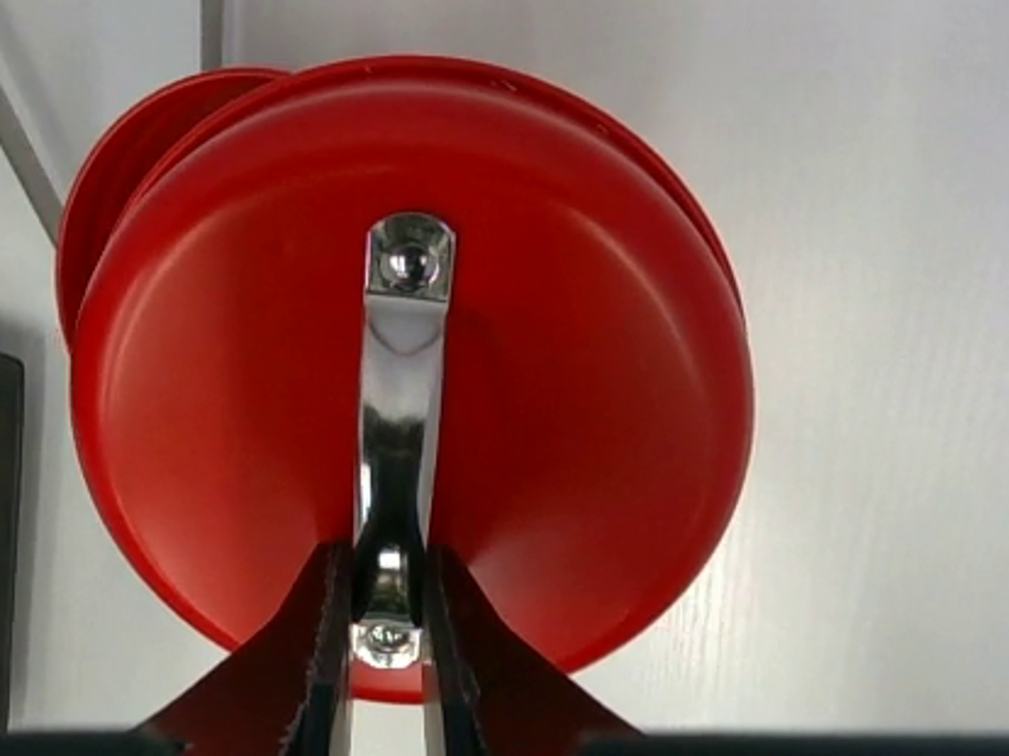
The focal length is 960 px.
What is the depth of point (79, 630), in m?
0.46
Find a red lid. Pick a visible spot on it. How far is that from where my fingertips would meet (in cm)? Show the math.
Where the fingertips would meet: pixel (388, 561), depth ≈ 14.9 cm
Red lid: pixel (598, 379), depth ≈ 13.5 cm
Forward = object depth − fingertip depth = 13.5 − 14.9 = -1.4 cm
Right of the fingertips ≈ 3.0 cm
Down from the fingertips ≈ -2.8 cm
Total distance = √(forward² + right² + down²) = √((-1.4)² + 3.0² + (-2.8)²) = 4.3 cm
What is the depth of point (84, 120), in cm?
38.4
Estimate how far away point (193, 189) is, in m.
0.13
